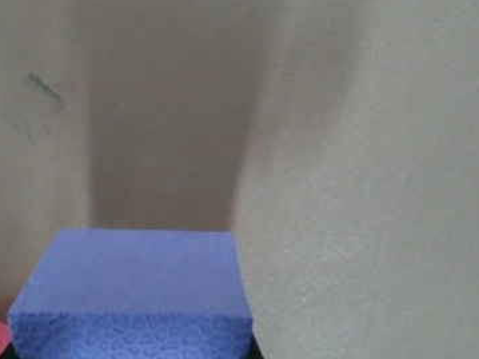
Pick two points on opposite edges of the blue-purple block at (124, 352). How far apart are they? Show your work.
Real span ~ 5.7 cm
Edge pixels: (18, 352), (246, 352)
Span in the image = 246 - 18 = 228 px
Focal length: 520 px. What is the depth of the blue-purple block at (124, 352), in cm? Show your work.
Depth = focal length * real span / span in the image = 520 * 5.7 / 228 = 13.0 cm
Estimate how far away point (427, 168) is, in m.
0.198
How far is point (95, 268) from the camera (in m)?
0.148
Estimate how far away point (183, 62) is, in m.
0.205
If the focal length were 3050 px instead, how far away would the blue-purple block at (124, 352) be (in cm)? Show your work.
Depth = focal length * real span / span in the image = 3050 * 5.7 / 228 = 76.2 cm
